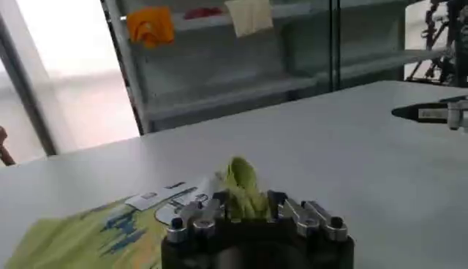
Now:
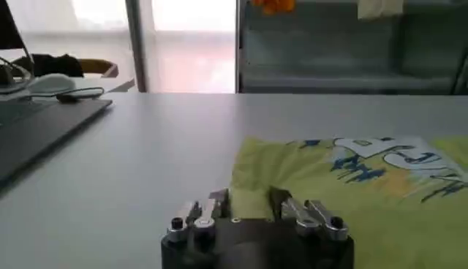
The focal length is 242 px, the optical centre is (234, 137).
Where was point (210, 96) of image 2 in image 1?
[76, 155]
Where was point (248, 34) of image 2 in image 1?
[145, 67]
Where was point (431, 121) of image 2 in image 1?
[276, 134]
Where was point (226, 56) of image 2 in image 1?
hidden
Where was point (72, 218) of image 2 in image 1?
out of view
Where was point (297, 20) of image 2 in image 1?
[190, 45]
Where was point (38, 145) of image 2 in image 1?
out of view
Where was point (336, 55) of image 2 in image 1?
[235, 69]
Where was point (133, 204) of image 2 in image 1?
out of view
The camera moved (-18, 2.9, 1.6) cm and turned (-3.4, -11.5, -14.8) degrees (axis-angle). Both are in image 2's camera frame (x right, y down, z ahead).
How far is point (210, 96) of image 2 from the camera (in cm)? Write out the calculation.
In image 1: (76, 155)
Lens distortion: small
Corrected for the turn = (76, 155) rotated by (3.4, 11.5, 14.8) degrees = (140, 109)
Shift in x = 140 - 210 = -70 px
Pixels from centre = 140 - 234 = -94 px
Depth = (focal length × move right - pixels from centre × move ahead) / shift = (242 × (-18) - (-94) × 1.6) / (-70) = (-4356 - (-150.4)) / (-70) = -4205.6 / (-70) = 60.1 cm
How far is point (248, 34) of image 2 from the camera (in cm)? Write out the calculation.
In image 1: (145, 67)
Lens distortion: small
Corrected for the turn = (145, 67) rotated by (3.4, 11.5, 14.8) degrees = (217, 41)
Shift in x = 217 - 248 = -31 px
Pixels from centre = 217 - 234 = -17 px
Depth = (focal length × move right - pixels from centre × move ahead) / shift = (242 × (-18) - (-17) × 1.6) / (-31) = (-4356 - (-27.2)) / (-31) = -4328.8 / (-31) = 139.6 cm
